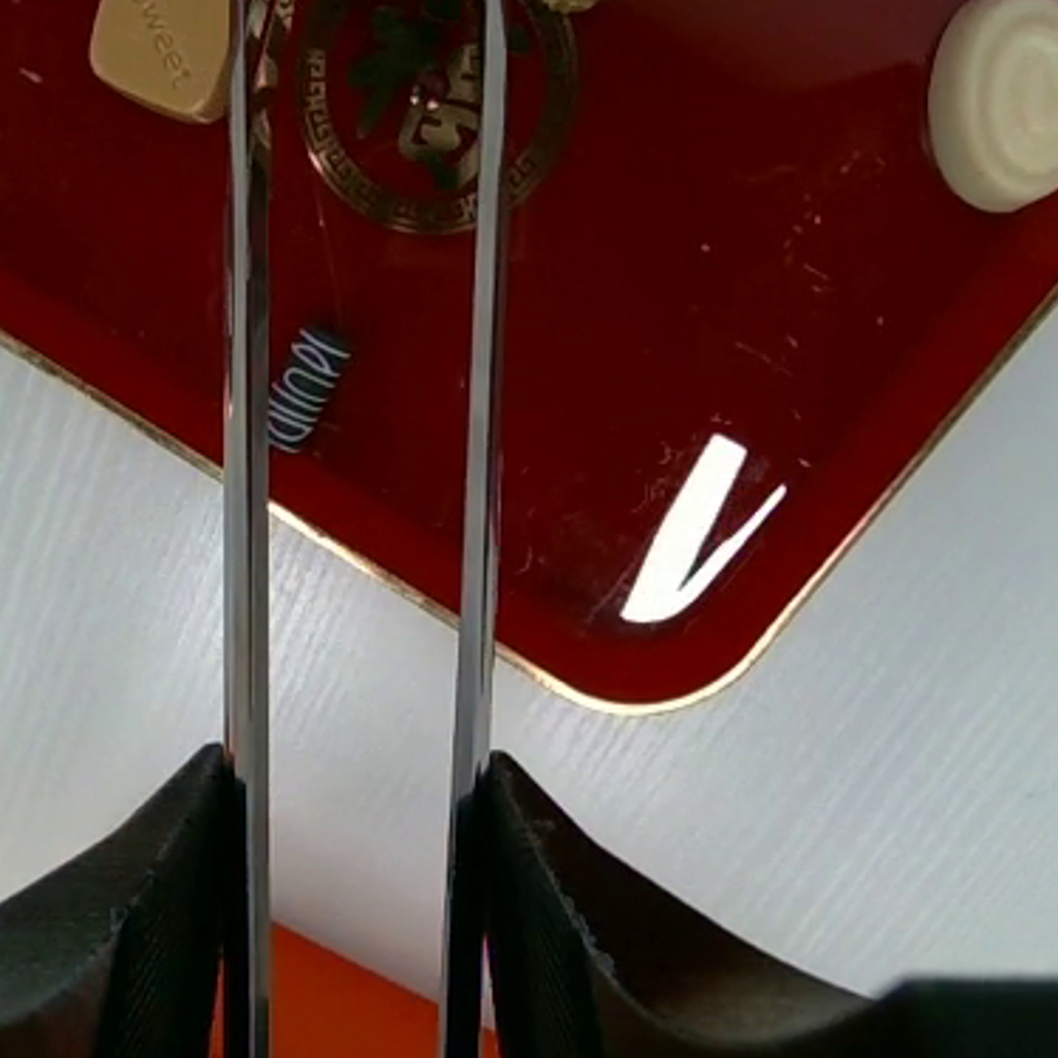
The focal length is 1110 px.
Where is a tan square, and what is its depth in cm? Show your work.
Pixel: (159, 43)
Endpoints: (92, 34), (230, 43)
Span in the image = √((230 − 92)² + (43 − 34)²) = 138 px
Actual span ≈ 2.6 cm
Depth = focal length × actual span / span in the image = 1110 × 2.6 / 138 = 20.9 cm
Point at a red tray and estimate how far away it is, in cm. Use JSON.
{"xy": [756, 295], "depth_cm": 22.5}
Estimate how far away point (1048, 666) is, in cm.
25.3
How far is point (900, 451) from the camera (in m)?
0.219
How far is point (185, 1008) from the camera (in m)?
0.095
